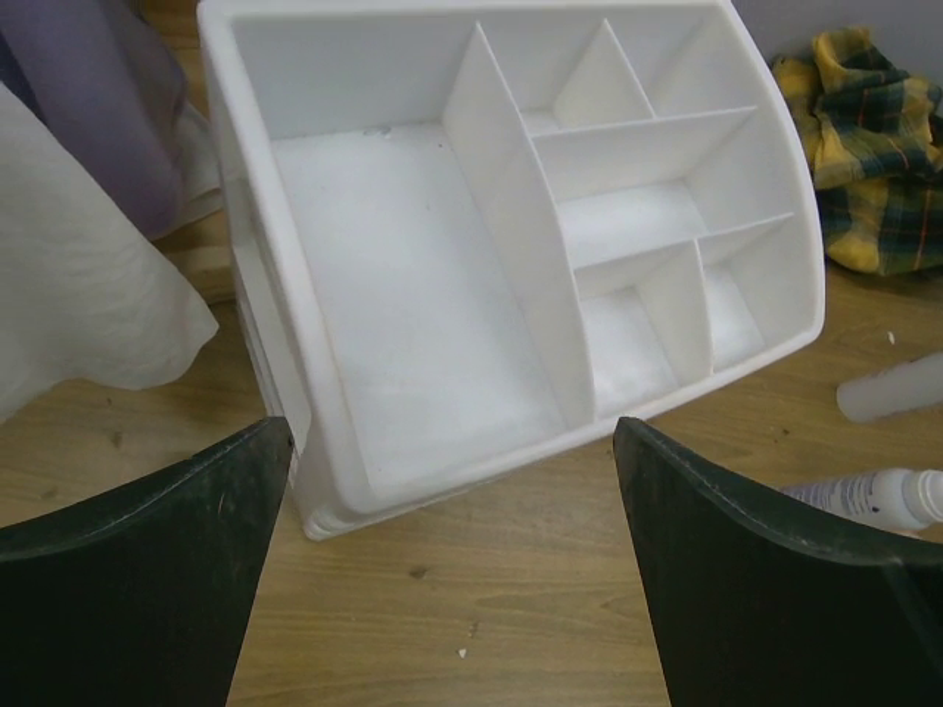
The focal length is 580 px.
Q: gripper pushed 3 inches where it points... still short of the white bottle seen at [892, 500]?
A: Yes
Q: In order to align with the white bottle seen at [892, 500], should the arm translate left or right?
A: Right
